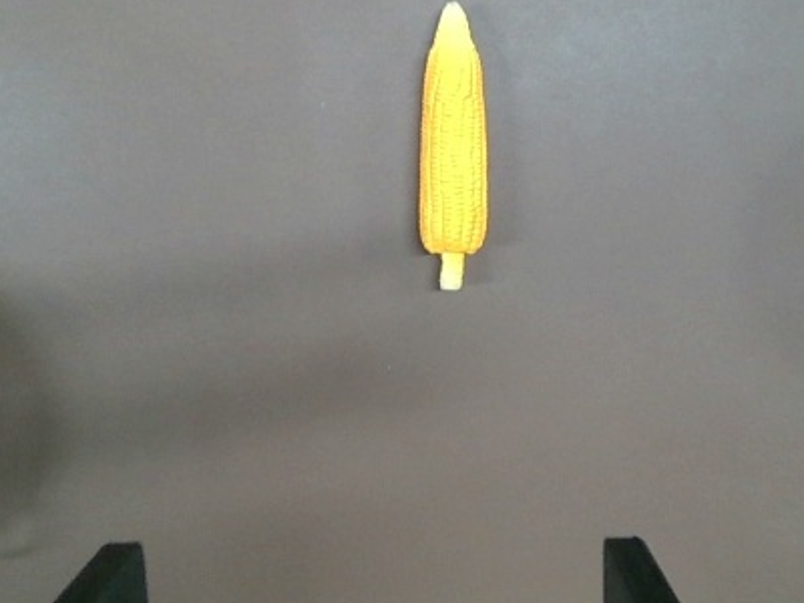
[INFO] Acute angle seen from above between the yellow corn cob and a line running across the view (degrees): 90
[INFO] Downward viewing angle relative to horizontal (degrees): 77
